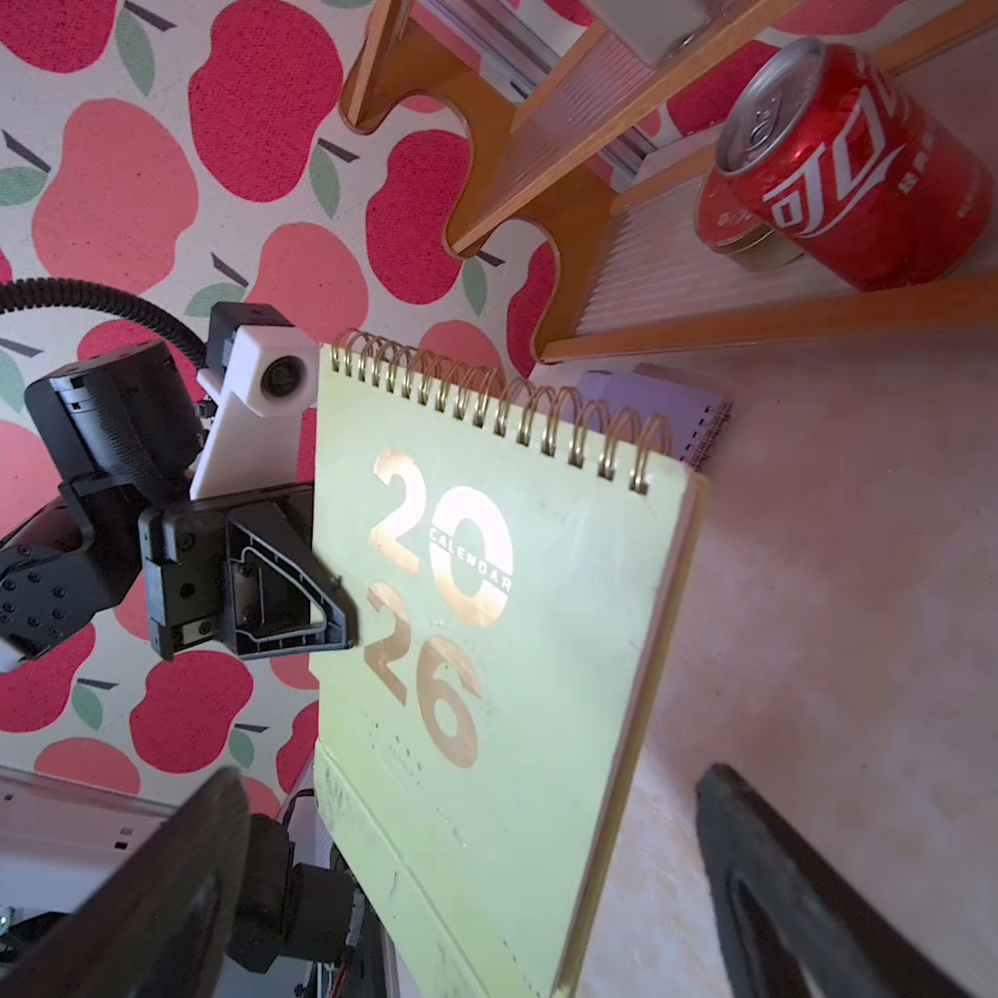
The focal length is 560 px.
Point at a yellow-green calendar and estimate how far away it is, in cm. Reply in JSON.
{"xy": [509, 555], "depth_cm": 13.9}
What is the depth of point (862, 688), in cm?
22.9
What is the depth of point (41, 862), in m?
0.378
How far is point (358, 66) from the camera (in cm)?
48.0
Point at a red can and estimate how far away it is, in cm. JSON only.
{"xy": [837, 157], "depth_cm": 23.0}
